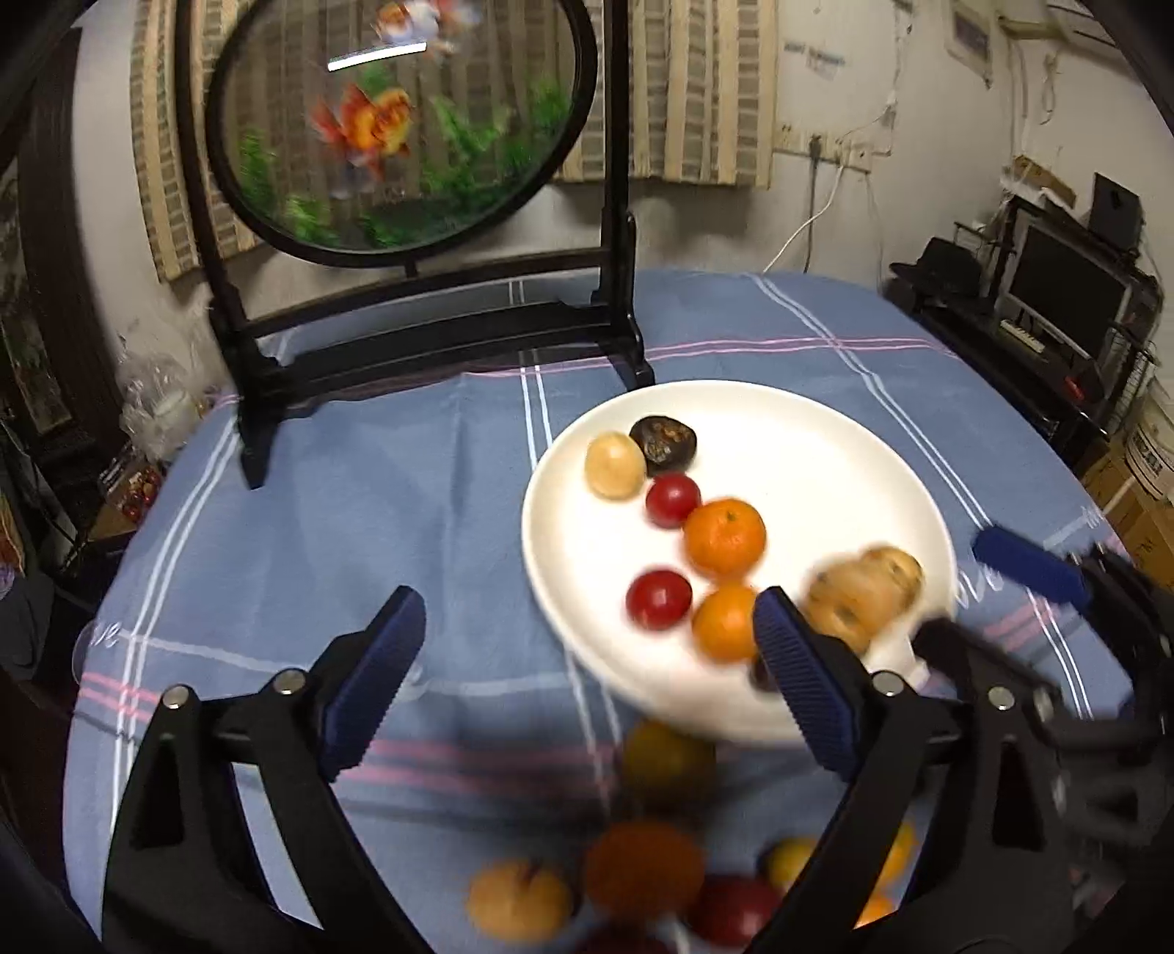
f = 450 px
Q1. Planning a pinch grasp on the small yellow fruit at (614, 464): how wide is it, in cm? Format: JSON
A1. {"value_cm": 3.6}

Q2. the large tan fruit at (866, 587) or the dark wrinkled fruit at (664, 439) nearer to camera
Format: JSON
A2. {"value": "large tan fruit"}

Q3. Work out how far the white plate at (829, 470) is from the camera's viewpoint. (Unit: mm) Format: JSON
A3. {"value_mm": 283}

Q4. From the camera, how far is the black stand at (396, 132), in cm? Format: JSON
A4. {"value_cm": 23.6}

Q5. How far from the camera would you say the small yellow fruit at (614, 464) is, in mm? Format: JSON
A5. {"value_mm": 259}

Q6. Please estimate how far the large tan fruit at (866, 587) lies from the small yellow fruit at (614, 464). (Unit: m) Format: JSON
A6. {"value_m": 0.153}

